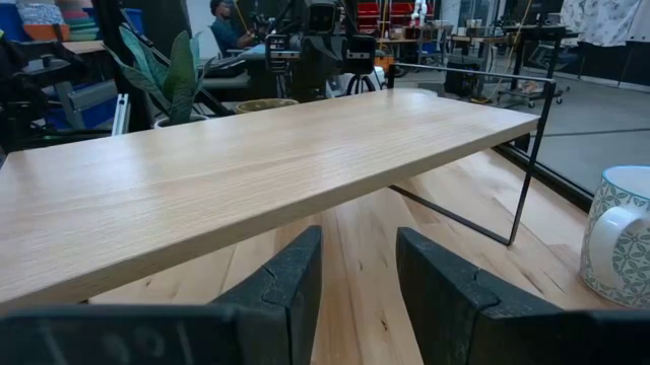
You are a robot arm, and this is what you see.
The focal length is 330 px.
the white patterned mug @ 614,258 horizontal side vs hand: right
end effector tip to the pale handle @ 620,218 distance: 29.5 cm
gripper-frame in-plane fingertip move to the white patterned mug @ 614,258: right: 24.2 cm; down: 10.5 cm
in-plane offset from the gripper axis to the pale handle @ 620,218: right: 24.0 cm; down: 7.0 cm
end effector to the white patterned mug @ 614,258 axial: 15.0 cm
